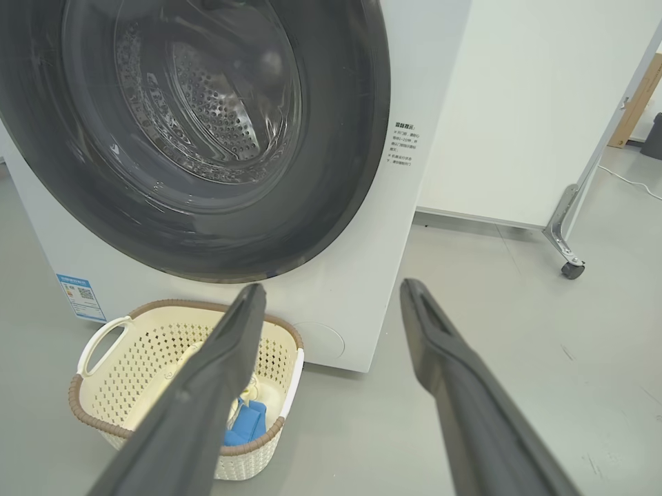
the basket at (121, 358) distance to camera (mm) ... 523
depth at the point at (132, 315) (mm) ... 533
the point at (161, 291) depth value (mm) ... 584
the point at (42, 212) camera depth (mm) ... 523
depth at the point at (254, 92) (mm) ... 427
